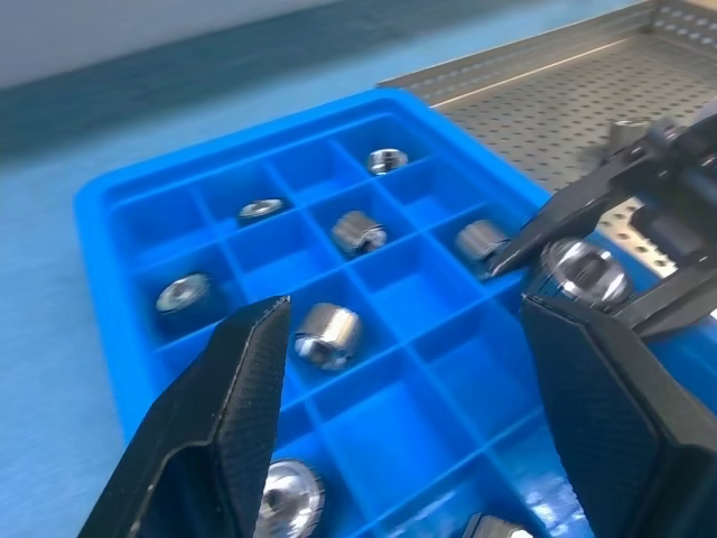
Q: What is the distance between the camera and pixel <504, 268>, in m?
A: 0.187m
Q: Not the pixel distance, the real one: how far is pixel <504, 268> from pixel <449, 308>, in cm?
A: 6.8cm
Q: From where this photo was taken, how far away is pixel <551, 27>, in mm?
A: 530mm
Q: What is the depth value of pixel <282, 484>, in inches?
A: 7.1in
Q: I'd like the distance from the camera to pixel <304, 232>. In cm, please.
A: 27.5cm
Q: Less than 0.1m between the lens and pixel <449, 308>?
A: no
